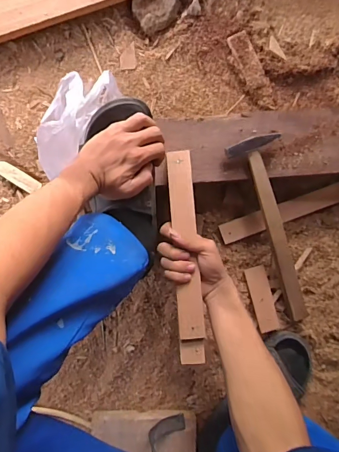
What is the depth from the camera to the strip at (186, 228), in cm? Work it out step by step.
Edge pixels: (179, 151), (194, 365)
True size across the line of sight ≈ 33.1 cm
Size in pixels = √((194 − 179)² + (365 − 151)²) = 215 px
Focal length ≈ 360 px
Depth = focal length × true size ÷ size in pixels = 360 × 33.1 ÷ 215 = 55.4 cm
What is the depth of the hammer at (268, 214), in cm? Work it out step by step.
Edge pixels: (266, 134), (294, 321)
True size across the line of sight ≈ 32.5 cm
Size in pixels = √((294 − 266)² + (321 − 134)²) = 189 px
Depth = focal length × true size ÷ size in pixels = 360 × 32.5 ÷ 189 = 61.9 cm
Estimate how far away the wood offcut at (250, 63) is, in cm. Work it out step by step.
Edge pixels: (234, 34), (259, 88)
True size across the line of sight ≈ 11.0 cm
Size in pixels = √((259 − 234)² + (88 − 34)²) = 60 px
Depth = focal length × true size ÷ size in pixels = 360 × 11.0 ÷ 60 = 66.0 cm
